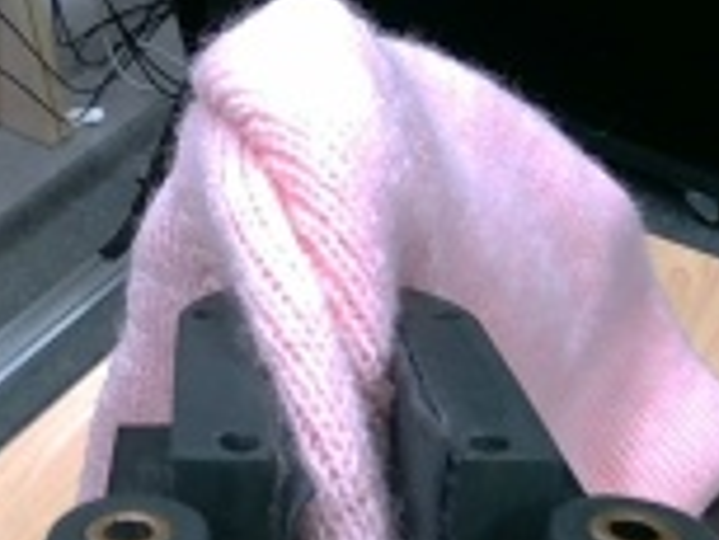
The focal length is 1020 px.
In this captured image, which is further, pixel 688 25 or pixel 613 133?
pixel 613 133

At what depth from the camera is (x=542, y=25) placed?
61.08 inches

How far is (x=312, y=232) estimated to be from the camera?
0.10 meters

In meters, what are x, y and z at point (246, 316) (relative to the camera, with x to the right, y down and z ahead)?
(-0.011, 0.004, 0.096)

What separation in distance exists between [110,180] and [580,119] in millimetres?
757

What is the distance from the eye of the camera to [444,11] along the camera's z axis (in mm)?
1635

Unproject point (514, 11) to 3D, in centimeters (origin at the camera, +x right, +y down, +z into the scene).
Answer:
(22.0, -37.8, 156.1)

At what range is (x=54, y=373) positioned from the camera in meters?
1.37

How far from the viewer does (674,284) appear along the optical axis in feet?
2.10

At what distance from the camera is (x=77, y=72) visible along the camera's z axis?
76.13 inches

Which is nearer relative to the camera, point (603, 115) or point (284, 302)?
point (284, 302)

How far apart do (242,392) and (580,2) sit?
4.908 ft

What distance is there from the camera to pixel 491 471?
0.08m

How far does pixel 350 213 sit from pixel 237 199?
1.1cm

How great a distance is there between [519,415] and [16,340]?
1.42 metres

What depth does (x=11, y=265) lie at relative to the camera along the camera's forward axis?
152.9cm

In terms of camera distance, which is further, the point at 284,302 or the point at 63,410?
the point at 63,410

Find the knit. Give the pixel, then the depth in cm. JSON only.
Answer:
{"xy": [345, 335], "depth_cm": 9.5}
